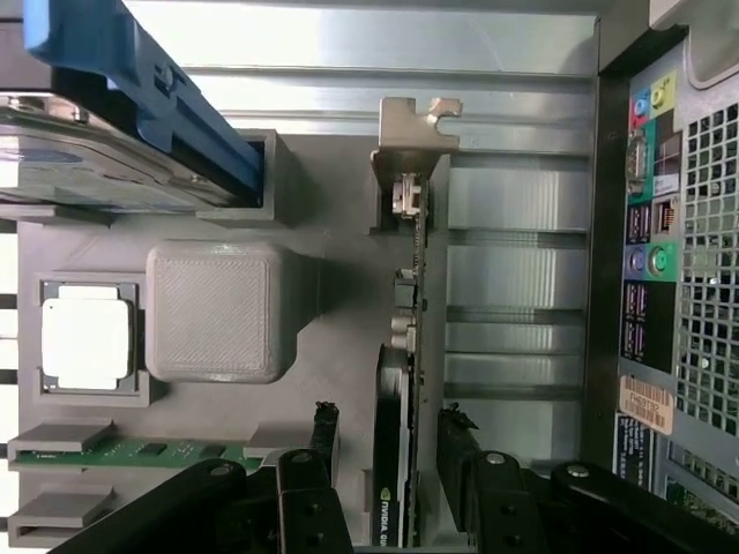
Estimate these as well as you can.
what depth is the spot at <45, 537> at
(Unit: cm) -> About 21.1 centimeters from the camera.
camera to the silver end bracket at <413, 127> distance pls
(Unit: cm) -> Close to 10.7 centimeters.
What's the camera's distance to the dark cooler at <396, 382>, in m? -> Depth: 0.157 meters.
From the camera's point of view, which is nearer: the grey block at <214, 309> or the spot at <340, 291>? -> The grey block at <214, 309> is closer to the camera.
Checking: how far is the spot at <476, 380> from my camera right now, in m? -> I'd say 0.237 meters.
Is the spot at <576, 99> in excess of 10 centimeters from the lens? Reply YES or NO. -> YES
